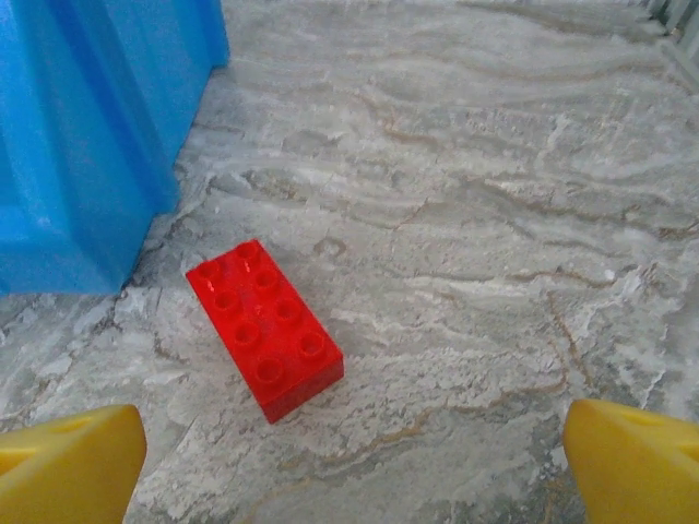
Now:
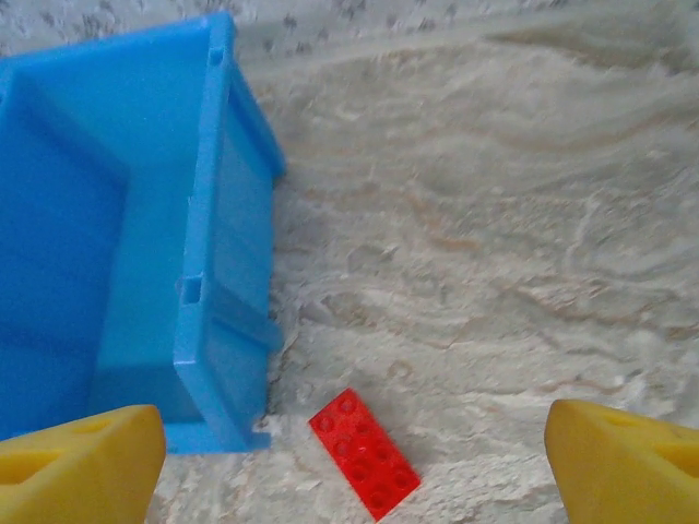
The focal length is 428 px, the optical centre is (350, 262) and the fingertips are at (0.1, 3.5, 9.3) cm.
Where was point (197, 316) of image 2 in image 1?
out of view
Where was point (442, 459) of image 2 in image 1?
[376, 351]
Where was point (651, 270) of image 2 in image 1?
[631, 177]
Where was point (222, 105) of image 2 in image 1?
out of view
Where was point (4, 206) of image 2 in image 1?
out of view
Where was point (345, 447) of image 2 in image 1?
[234, 303]
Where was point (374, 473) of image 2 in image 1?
[269, 336]
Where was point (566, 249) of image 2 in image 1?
[537, 153]
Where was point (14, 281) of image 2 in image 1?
out of view
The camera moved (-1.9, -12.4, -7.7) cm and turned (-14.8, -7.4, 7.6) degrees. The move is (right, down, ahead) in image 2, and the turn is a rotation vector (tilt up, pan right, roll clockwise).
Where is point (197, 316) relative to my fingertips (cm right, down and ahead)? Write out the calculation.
Same point in image 1: out of view, so can't triangulate
Depth ≈ 17.9 cm
Right of the camera = (x − centre x) × depth / focal length = (197 − 350) × 17.9 / 428 = -6.4 cm
Down from the camera = (y − centre y) × depth / focal length = (316 − 262) × 17.9 / 428 = 2.3 cm
Offset = (right, down, depth) − fingertips = (-6.4, 2.3, 17.9) − (0.1, 3.5, 9.3) = (-6.5, -1.2, 8.6) cm
Is that point where the fingertips would close? no
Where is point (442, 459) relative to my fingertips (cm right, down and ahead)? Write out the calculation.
Same point in image 1: (376, 351)
Lens distortion: small
With the camera's turn undone = (376, 351) rotated by (14.8, 7.4, -7.6) degrees = (436, 232)
Parallax in y = 232 − 459 = -227 px
Pixels from centre = 232 − 262 = -30 px
Depth = (focal length × move down − pixels from centre × move ahead) / parallax = (428 × (-12.4) − (-30) × (-7.7)) / (-227) = (-5307.2 − 231) / (-227) = -5538.2 / (-227) = 24.4 cm
Right of the camera = (x − centre x) × depth / focal length = (442 − 350) × 24.4 / 428 = 5.2 cm
Down from the camera = (y − centre y) × depth / focal length = (459 − 262) × 24.4 / 428 = 11.2 cm
Offset = (right, down, depth) − fingertips = (5.2, 11.2, 24.4) − (0.1, 3.5, 9.3) = (5.1, 7.7, 15.1) cm
Is that point where the fingertips would close? no
